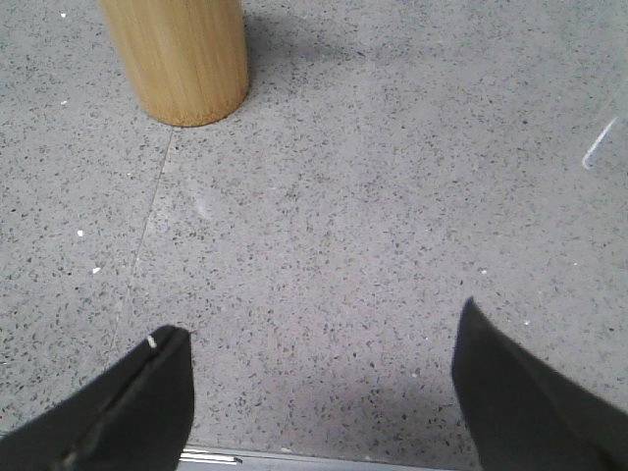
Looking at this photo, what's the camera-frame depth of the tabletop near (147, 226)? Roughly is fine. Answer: ~292 millimetres
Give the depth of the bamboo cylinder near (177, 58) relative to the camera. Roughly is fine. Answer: ~279 millimetres
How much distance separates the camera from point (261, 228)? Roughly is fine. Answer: ~292 millimetres
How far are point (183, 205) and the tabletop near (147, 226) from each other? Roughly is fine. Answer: ~24 millimetres
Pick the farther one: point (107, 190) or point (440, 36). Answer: point (440, 36)
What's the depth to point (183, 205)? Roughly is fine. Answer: ~299 millimetres
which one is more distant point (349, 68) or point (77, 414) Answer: point (349, 68)
